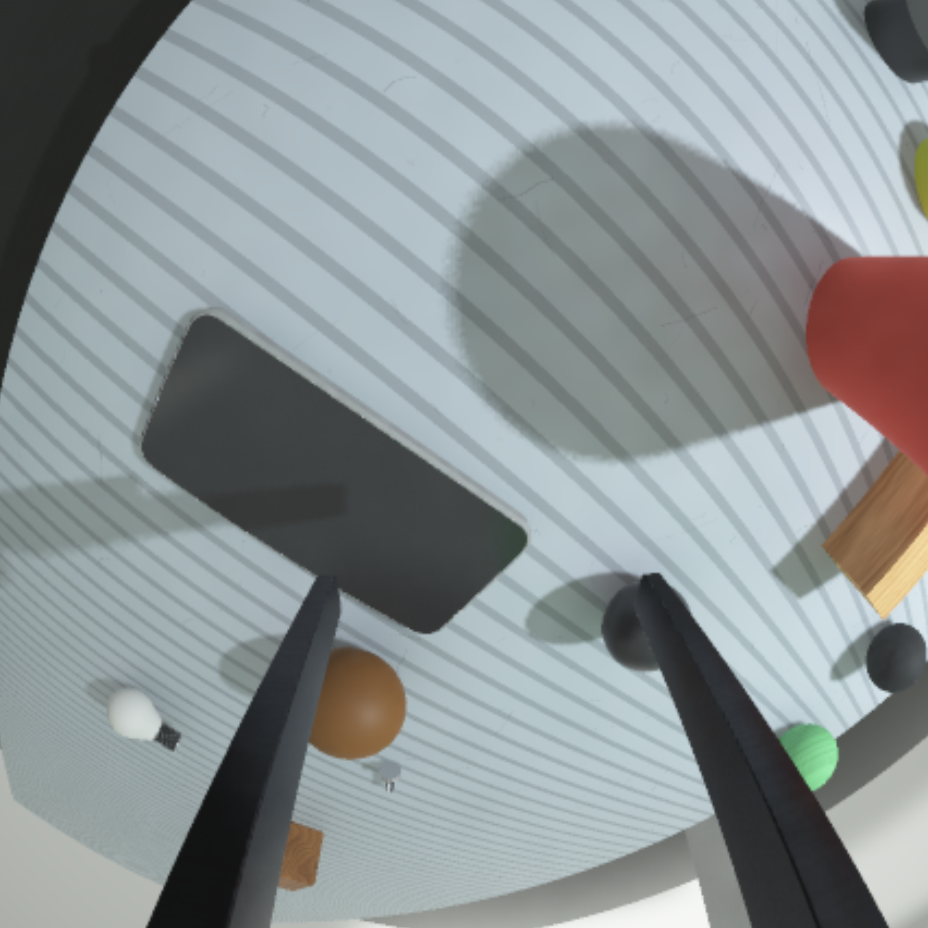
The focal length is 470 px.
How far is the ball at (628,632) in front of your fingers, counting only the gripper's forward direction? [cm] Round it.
5 cm.
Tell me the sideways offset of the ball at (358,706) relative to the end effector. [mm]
Left by 47 mm.
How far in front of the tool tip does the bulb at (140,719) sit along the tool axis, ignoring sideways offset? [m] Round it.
0.06 m.
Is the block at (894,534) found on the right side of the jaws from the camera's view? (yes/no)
Yes.
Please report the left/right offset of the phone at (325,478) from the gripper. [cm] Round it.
Left by 5 cm.
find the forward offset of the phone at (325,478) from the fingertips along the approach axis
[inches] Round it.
3 in.
